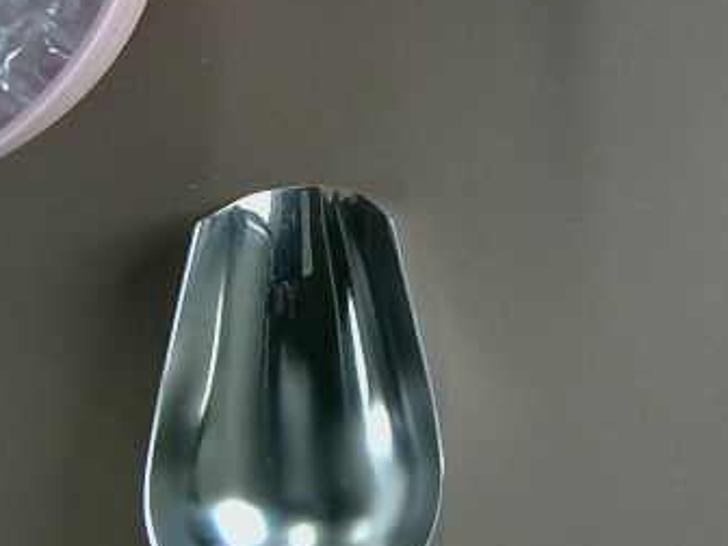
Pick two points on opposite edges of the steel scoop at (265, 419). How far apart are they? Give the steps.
Actual size ≈ 9.4 cm
Edge pixels: (158, 402), (439, 447)
Size in the image = √((439 − 158)² + (447 − 402)²) = 285 px
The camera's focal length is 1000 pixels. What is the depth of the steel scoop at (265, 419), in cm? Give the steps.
Distance = focal length × actual size ÷ size in the image = 1000 × 9.4 ÷ 285 = 33.0 cm
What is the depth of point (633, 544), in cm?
36.0
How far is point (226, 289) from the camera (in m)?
0.343
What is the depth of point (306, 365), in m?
0.342
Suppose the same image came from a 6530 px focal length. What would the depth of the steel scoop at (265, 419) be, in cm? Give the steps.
Distance = focal length × actual size ÷ size in the image = 6530 × 9.4 ÷ 285 = 215.4 cm
